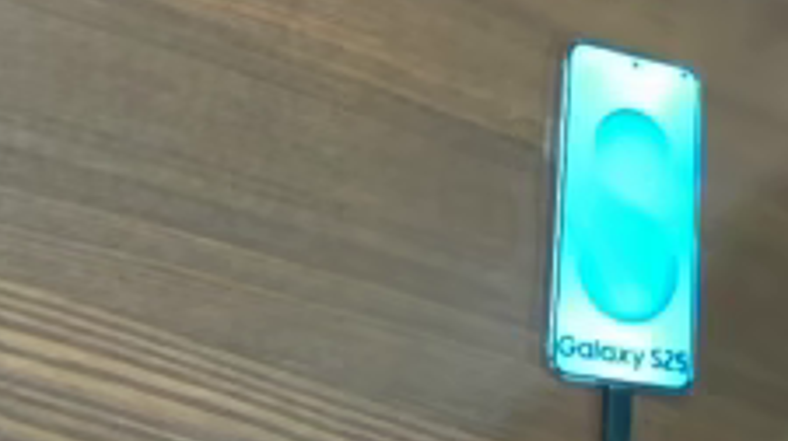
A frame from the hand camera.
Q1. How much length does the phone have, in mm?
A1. 143 millimetres

